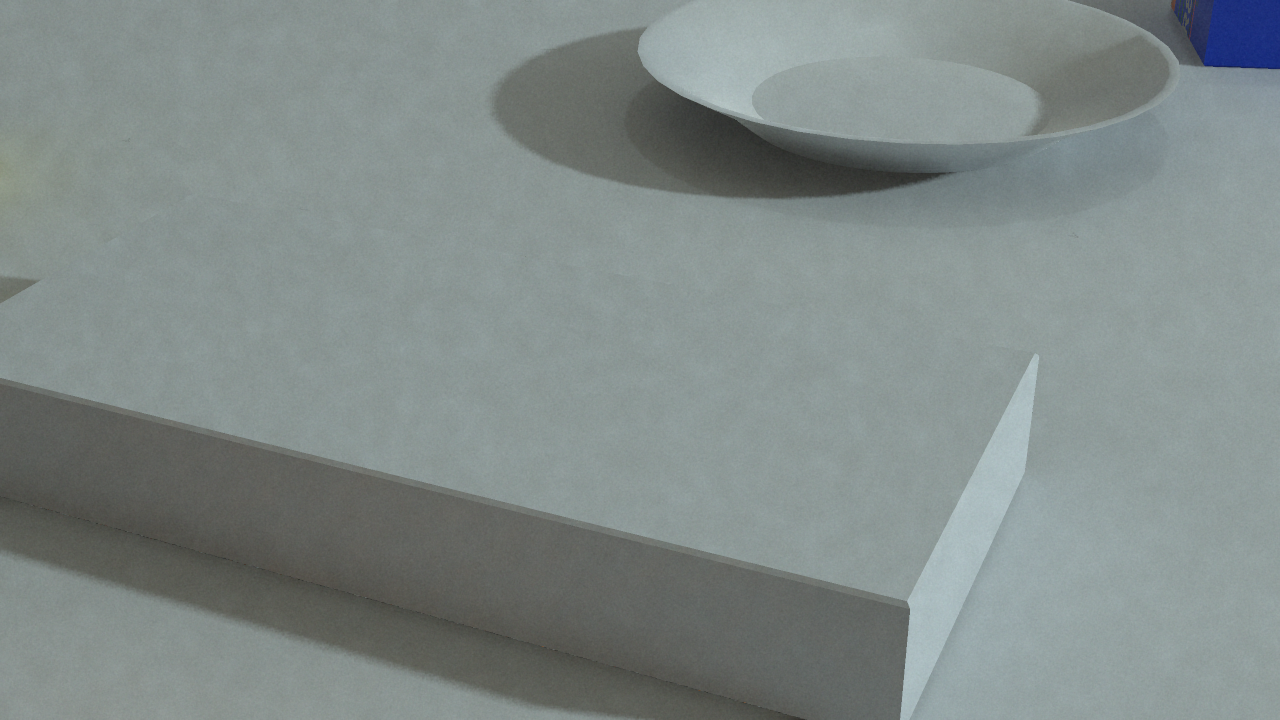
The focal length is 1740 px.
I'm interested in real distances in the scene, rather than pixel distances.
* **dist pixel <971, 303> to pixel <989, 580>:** 12.2 centimetres.
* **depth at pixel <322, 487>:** 31.7 centimetres.
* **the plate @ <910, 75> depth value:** 58.4 centimetres.
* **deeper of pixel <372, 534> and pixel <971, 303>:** Pixel <971, 303>.
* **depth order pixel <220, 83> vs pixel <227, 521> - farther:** Pixel <220, 83>.
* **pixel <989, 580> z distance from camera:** 33.2 centimetres.
